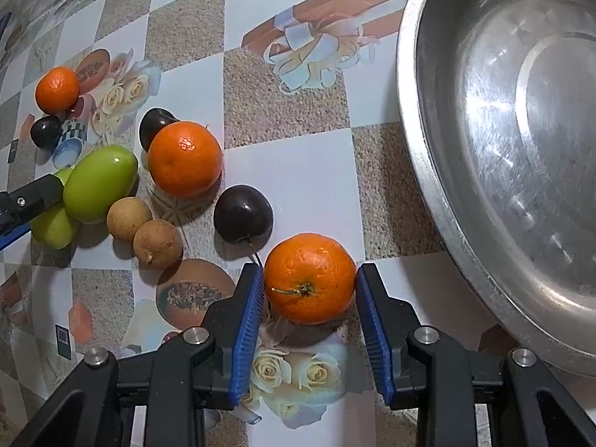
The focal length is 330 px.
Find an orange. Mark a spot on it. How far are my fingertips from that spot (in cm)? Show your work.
Where the fingertips would meet: at (308, 279), depth: about 12.9 cm
Orange: at (309, 269), depth: about 11.7 cm
Forward = object depth - fingertip depth = 11.7 - 12.9 = -1.2 cm
Right of the fingertips: about 0.0 cm
Down from the fingertips: about -0.7 cm
Straight-line distance = sqrt(forward^2 + right^2 + down^2) = sqrt((-1.2)^2 + 0.0^2 + (-0.7)^2) = 1.4 cm
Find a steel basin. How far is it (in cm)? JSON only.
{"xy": [569, 117], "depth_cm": 12.7}
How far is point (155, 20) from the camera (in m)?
0.206
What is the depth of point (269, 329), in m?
0.148
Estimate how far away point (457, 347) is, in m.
0.069
